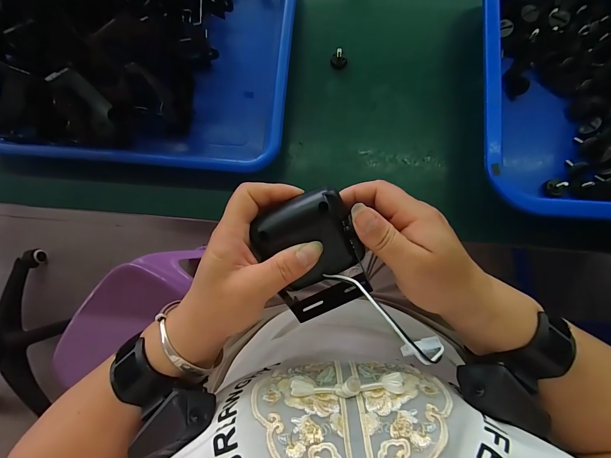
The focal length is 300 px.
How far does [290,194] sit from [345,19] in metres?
0.237

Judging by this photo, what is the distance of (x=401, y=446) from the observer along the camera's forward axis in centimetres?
17.5

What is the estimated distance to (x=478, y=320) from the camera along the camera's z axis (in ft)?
0.679

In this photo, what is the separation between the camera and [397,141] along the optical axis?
0.292 m

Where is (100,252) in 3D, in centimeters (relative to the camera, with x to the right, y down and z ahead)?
(-85.1, 9.5, 125.4)

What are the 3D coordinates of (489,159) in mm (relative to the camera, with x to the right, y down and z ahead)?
(148, -56, 243)

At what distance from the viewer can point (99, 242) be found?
1.252 metres

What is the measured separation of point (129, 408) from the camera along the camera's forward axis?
22.2 cm

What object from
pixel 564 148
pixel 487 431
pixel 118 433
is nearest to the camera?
pixel 487 431

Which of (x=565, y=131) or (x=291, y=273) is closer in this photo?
(x=291, y=273)

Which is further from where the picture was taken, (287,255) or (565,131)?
(565,131)

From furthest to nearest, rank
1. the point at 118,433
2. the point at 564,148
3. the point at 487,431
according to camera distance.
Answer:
the point at 564,148
the point at 118,433
the point at 487,431

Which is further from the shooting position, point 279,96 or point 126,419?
point 279,96

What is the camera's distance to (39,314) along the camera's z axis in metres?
1.056

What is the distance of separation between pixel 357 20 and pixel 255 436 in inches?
15.20

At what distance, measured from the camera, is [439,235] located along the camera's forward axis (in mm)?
189

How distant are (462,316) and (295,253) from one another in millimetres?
124

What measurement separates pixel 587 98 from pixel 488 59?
0.106m

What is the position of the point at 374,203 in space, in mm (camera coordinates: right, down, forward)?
(49, -18, 216)

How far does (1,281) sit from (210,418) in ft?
4.429

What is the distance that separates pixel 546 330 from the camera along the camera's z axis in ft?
0.677

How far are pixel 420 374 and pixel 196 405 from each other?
0.163m

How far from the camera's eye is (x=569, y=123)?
0.280 m
